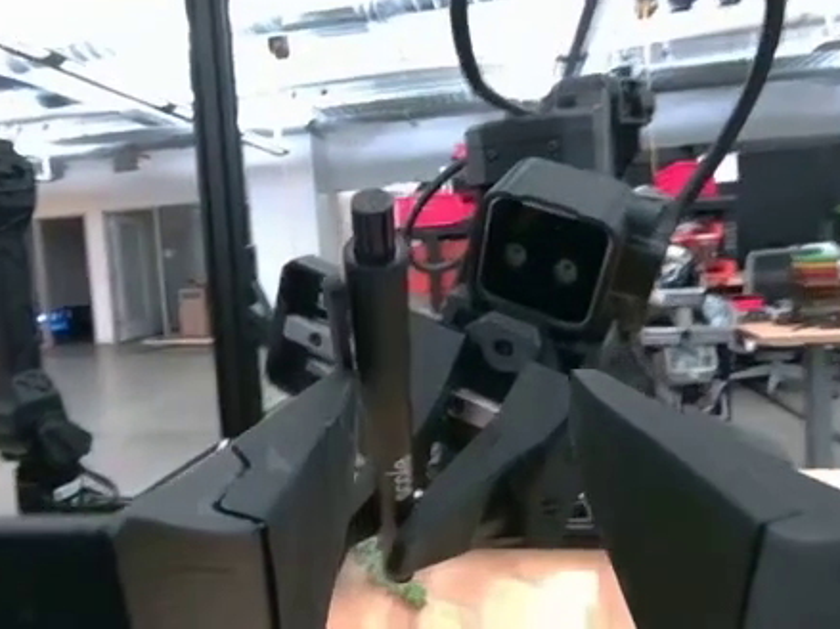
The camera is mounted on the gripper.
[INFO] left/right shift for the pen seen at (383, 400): Left by 0.014 metres
